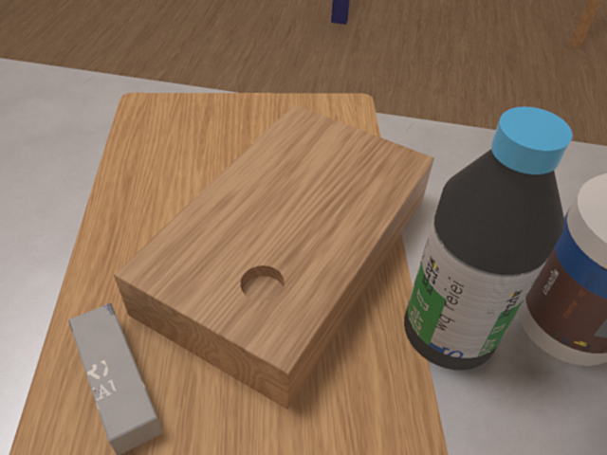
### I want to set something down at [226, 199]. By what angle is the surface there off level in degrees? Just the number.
0

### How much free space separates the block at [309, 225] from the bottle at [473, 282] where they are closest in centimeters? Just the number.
3.0

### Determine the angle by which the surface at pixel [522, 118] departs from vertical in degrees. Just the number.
90

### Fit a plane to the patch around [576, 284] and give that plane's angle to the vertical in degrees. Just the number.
0

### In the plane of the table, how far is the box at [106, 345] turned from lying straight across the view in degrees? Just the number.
60

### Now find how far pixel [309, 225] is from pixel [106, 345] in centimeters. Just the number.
13.9

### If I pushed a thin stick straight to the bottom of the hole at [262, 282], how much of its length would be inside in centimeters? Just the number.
1.0

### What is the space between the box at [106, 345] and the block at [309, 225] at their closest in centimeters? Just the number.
0.7

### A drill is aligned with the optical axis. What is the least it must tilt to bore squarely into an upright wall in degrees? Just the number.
48

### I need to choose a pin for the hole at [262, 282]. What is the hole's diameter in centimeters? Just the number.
2.6

